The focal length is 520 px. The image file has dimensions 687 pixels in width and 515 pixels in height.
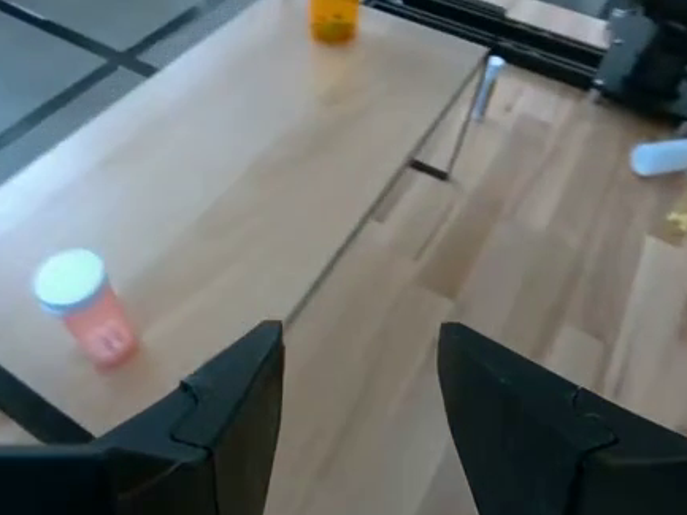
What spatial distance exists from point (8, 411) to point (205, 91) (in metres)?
0.254

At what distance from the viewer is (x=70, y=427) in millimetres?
190

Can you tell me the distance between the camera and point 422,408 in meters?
0.393

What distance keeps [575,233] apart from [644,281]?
7.4 centimetres

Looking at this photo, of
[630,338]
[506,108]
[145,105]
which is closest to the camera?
[145,105]

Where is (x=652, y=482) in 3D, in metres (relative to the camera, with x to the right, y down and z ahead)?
(0.030, 0.022, 0.051)

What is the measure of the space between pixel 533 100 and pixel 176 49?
1.887 meters

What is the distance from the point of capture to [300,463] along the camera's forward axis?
1.190 feet

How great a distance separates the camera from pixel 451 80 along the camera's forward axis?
393 mm

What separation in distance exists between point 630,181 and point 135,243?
0.511m

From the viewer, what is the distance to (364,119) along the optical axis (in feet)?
1.182

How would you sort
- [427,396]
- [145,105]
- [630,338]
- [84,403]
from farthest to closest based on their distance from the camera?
[630,338] > [427,396] > [145,105] > [84,403]

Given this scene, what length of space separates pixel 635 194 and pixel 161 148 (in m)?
0.477

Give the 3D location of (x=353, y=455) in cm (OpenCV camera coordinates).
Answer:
(0.6, 14.2, 36.8)

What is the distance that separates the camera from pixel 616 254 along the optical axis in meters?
0.497

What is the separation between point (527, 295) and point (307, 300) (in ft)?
0.856

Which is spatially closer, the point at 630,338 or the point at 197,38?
the point at 630,338

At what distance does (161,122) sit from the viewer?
34.4cm

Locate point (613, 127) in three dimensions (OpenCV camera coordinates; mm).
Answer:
(317, -153, 614)

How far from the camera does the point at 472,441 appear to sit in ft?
0.297

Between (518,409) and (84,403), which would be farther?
(84,403)

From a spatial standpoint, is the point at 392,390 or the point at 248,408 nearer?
the point at 248,408

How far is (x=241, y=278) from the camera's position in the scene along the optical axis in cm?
27.6
